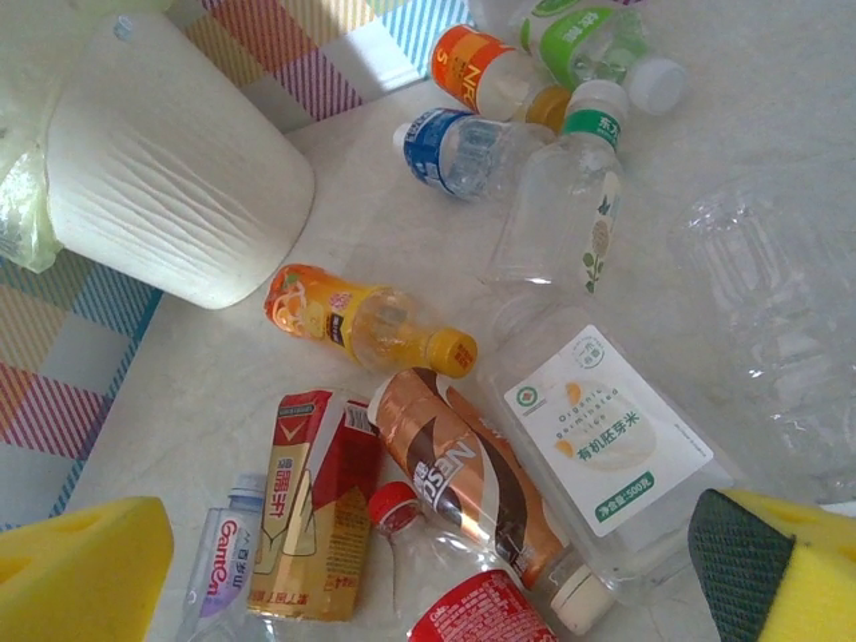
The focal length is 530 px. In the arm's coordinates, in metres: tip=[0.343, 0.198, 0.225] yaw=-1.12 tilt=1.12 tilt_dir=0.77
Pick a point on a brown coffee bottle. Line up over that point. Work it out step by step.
Brown coffee bottle: at (468, 482)
Going straight down, the gripper lands at: (678, 604)
Error right in the image ≈ -0.078 m
Error up in the image ≈ 0.058 m
Image right, in the arm's axes = (cos(yaw), sin(yaw)) = (cos(-1.12), sin(-1.12)) = (0.436, -0.900)
Image up, in the arm's axes = (-sin(yaw), cos(yaw)) = (0.900, 0.436)
Move = error right · image right + error up · image up = -0.078 · (0.436, -0.900) + 0.058 · (0.900, 0.436) = (0.018, 0.095) m
Target = tip + move = (0.343, 0.198) + (0.018, 0.095) = (0.361, 0.293) m
Distance to move = √(0.018² + 0.095²) = 0.097 m
Already lined up (within 0.02 m)? 0.097 ≥ 0.02, so no
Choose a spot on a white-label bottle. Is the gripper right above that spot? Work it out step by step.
White-label bottle: at (607, 428)
Going straight down, the gripper lands at: (678, 604)
Error right in the image ≈ -0.004 m
Error up in the image ≈ 0.071 m
Image right, in the arm's axes = (cos(yaw), sin(yaw)) = (cos(-1.12), sin(-1.12)) = (0.436, -0.900)
Image up, in the arm's axes = (-sin(yaw), cos(yaw)) = (0.900, 0.436)
Move = error right · image right + error up · image up = -0.004 · (0.436, -0.900) + 0.071 · (0.900, 0.436) = (0.062, 0.035) m
Target = tip + move = (0.343, 0.198) + (0.062, 0.035) = (0.405, 0.233) m
Distance to move = √(0.062² + 0.035²) = 0.071 m
Lined up (within 0.02 m)? 0.071 ≥ 0.02, so no
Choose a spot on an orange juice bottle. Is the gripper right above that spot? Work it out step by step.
Orange juice bottle: at (361, 321)
Going straight down, the gripper lands at: (678, 604)
Error right in the image ≈ -0.153 m
Error up in the image ≈ 0.180 m
Image right, in the arm's axes = (cos(yaw), sin(yaw)) = (cos(-1.12), sin(-1.12)) = (0.436, -0.900)
Image up, in the arm's axes = (-sin(yaw), cos(yaw)) = (0.900, 0.436)
Move = error right · image right + error up · image up = -0.153 · (0.436, -0.900) + 0.180 · (0.900, 0.436) = (0.095, 0.216) m
Target = tip + move = (0.343, 0.198) + (0.095, 0.216) = (0.438, 0.414) m
Distance to move = √(0.095² + 0.216²) = 0.236 m
Lined up (within 0.02 m)? 0.236 ≥ 0.02, so no
